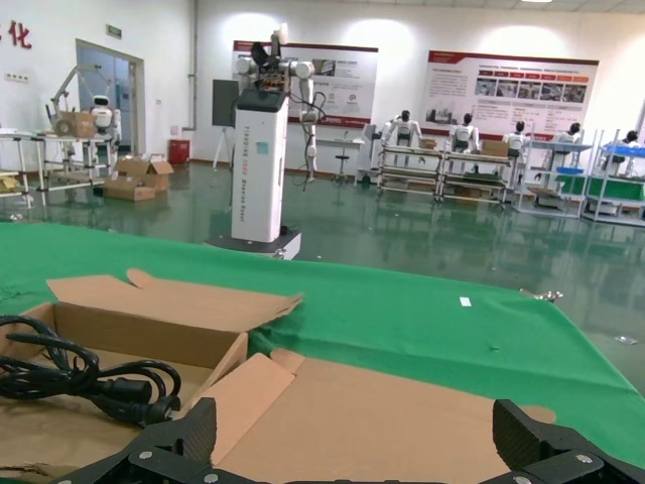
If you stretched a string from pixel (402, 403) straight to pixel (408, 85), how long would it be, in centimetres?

640.9 centimetres

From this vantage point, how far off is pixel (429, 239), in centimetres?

400.7 centimetres

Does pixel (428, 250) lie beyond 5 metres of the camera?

no

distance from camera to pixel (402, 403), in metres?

0.414 metres

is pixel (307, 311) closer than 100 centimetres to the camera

yes

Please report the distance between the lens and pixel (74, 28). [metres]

4.964 metres

